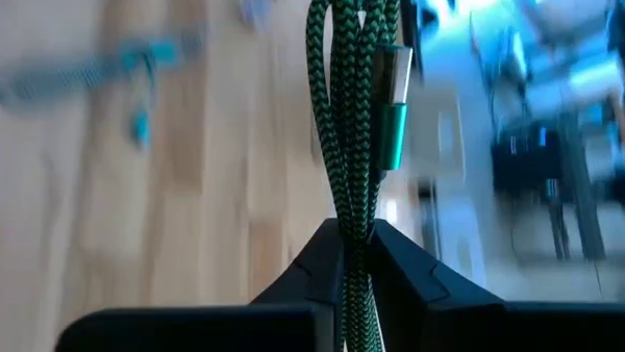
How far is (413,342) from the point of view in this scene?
2.44 inches

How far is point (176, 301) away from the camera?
26.3 centimetres

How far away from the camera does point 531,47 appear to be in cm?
278.9

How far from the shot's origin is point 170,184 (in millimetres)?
276

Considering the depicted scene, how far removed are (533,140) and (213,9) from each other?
3.090 m

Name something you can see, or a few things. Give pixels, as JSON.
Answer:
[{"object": "green braided USB cable", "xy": [351, 101]}]

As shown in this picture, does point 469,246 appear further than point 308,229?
Yes

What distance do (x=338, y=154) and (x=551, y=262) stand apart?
3217 mm

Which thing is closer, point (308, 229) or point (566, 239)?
point (308, 229)

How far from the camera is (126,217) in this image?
0.252 metres

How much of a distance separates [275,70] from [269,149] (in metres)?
0.091

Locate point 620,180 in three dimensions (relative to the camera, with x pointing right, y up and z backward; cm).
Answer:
(222.2, -3.5, -230.9)

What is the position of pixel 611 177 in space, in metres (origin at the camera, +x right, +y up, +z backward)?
(2.191, -0.012, -2.342)

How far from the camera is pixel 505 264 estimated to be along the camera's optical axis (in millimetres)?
2616

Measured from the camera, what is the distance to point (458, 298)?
5.7 cm

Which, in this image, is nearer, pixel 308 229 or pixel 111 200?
pixel 111 200

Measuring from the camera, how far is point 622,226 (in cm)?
228.9

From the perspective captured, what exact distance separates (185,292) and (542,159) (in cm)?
310.0
